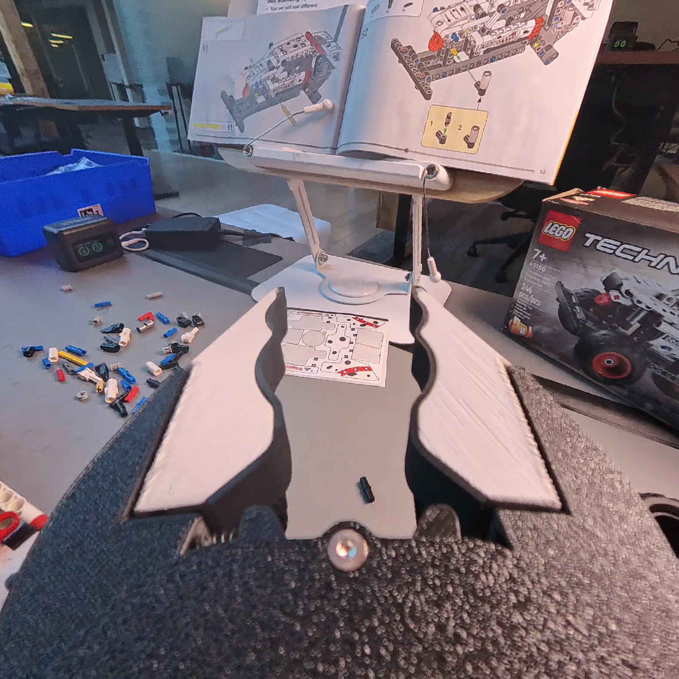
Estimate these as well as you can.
In this image, which is closer: the open instruction booklet at column 385, row 72 or the blue bin at column 43, row 198?
Answer: open instruction booklet
Please compute the straight-line distance between the white stand at column 353, row 283 and the open instruction booklet at column 385, row 72. Answer in cm. Digits only.
Answer: 22.7
I'd like the distance from the camera to the white stand at column 353, row 283. Answer in cm. Digits only.
Answer: 44.8
Taking depth into account, what's the distance between the sticker sheet at column 336, row 344 and the small black pin at column 366, row 489, in cm? Digits only.
Answer: 15.7
What's the distance to the small black pin at column 366, row 489 from the camera position, in cm? Digits only.
Answer: 22.7
How much distance separates the camera from the sticker sheet at column 336, row 344, in cm? Digits only.
Answer: 35.3
